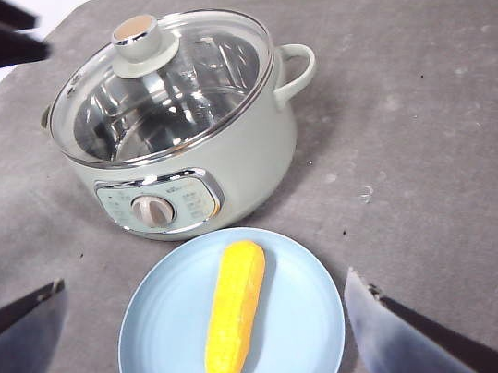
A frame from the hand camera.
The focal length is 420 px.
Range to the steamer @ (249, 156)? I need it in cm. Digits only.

38.1

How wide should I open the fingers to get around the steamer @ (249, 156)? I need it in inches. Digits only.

9.3

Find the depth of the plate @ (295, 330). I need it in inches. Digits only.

14.0

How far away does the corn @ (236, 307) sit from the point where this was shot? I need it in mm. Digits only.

352

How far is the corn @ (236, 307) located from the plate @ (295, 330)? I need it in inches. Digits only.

2.1

